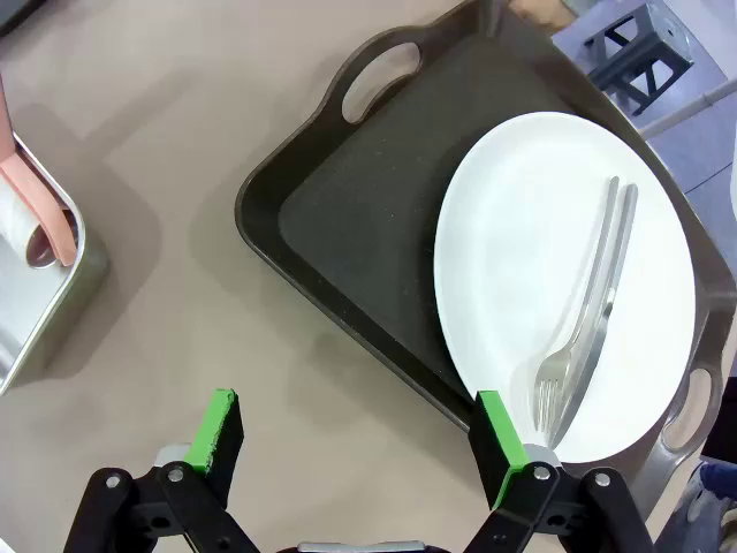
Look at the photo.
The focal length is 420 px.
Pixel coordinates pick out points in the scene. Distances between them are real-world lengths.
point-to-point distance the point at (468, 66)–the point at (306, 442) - 11.5 inches
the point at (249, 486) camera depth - 8.7 inches
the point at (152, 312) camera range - 8.8 inches
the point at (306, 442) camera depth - 9.1 inches
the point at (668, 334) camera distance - 11.2 inches
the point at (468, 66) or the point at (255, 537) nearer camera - The point at (255, 537)
